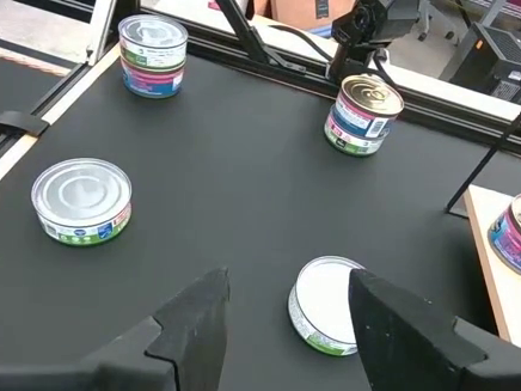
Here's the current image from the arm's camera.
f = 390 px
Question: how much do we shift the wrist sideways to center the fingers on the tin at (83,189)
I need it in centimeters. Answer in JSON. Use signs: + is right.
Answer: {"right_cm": -17.2}

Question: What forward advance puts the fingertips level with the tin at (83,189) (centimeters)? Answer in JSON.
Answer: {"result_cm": 24.8}

